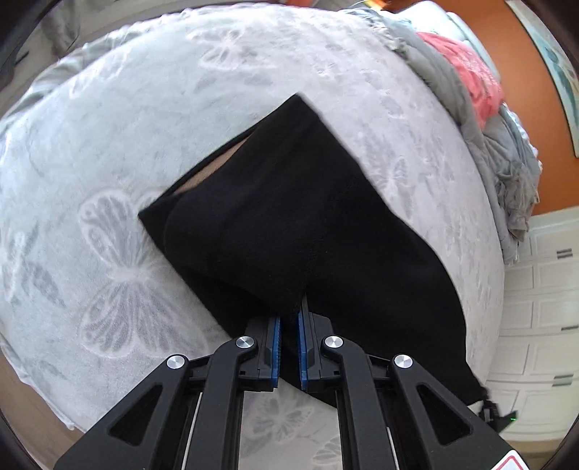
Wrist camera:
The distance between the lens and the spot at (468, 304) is 17.1 in.
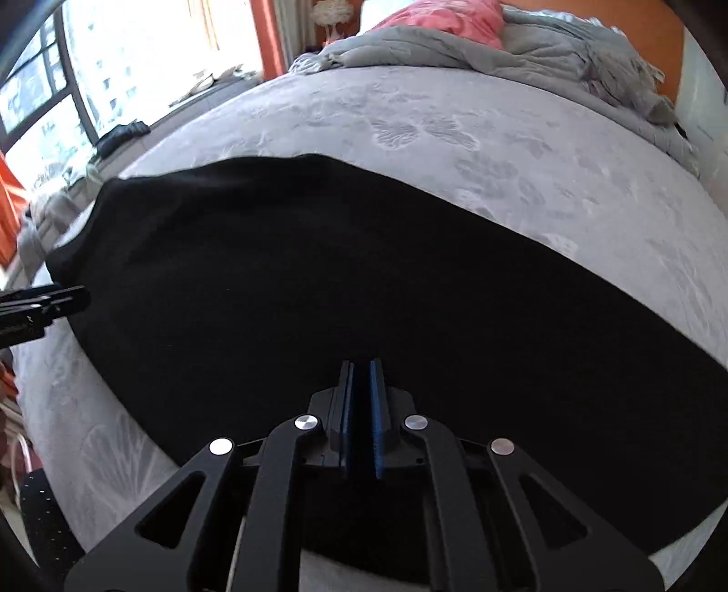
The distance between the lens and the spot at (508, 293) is 5.8 in.
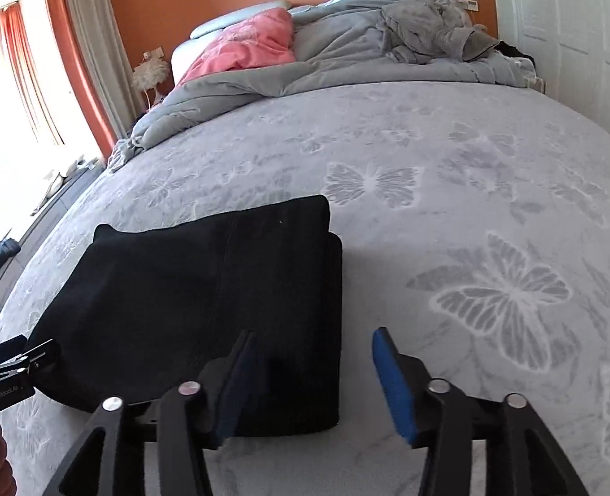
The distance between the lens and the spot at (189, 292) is 7.3 in.
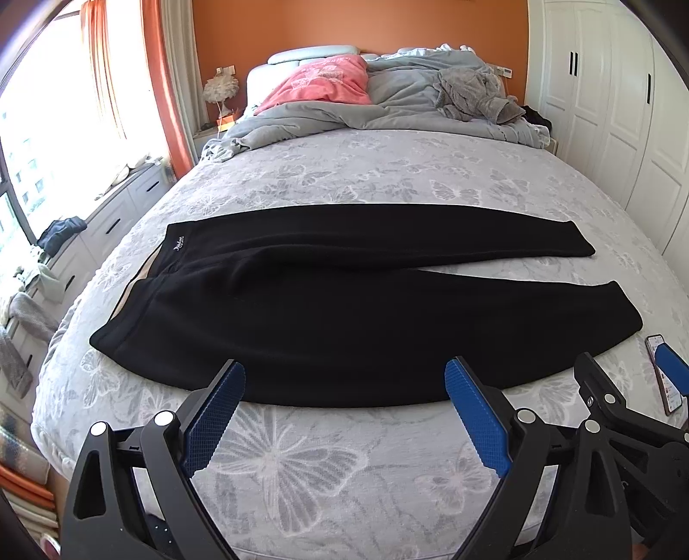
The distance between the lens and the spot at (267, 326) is 11.9 in.
